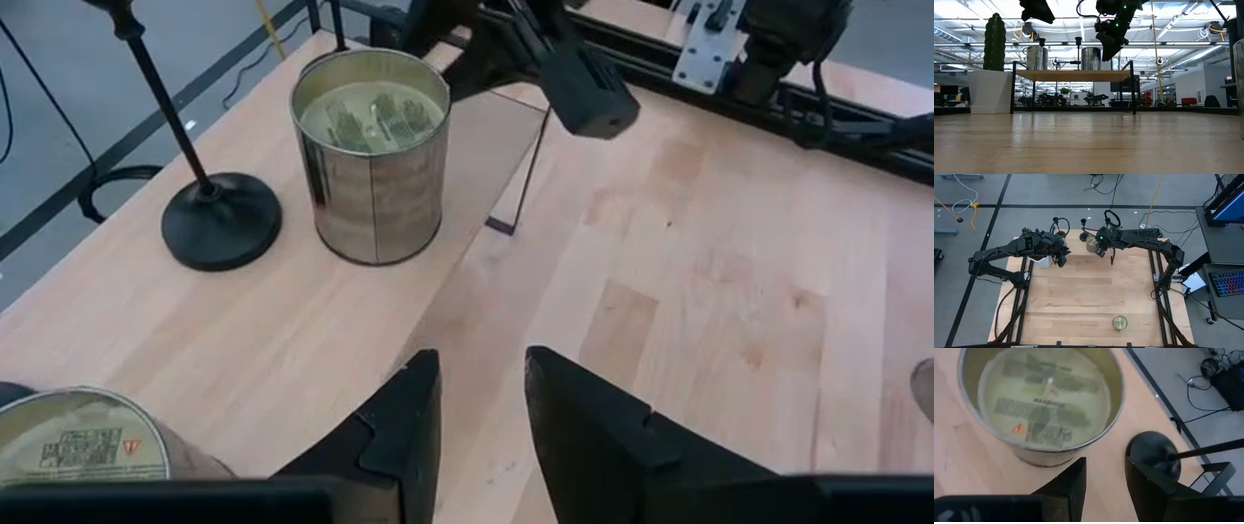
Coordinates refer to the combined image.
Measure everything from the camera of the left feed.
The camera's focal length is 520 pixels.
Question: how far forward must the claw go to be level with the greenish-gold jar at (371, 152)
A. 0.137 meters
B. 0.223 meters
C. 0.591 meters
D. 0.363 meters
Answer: A

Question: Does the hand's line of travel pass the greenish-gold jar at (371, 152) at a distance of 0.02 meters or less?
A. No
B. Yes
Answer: A

